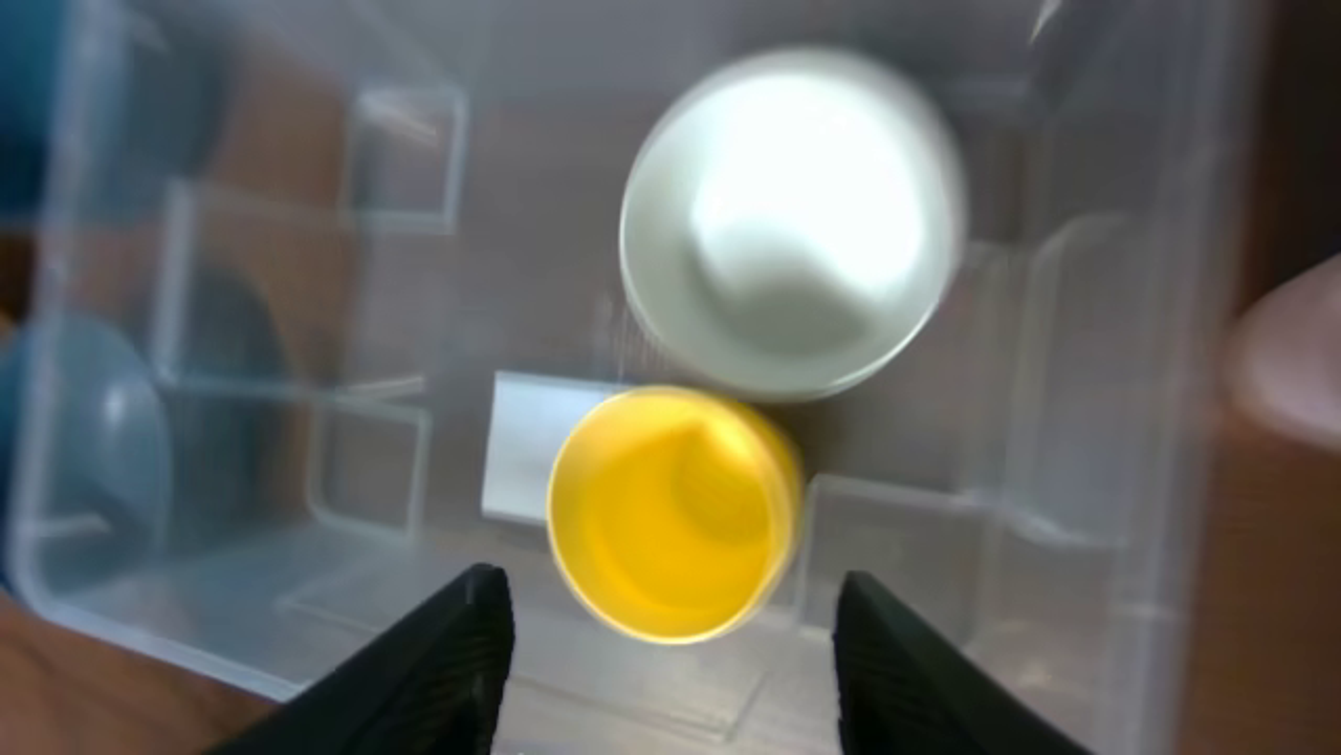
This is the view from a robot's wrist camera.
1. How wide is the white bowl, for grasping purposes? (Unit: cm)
12 cm
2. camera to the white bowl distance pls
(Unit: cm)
26 cm
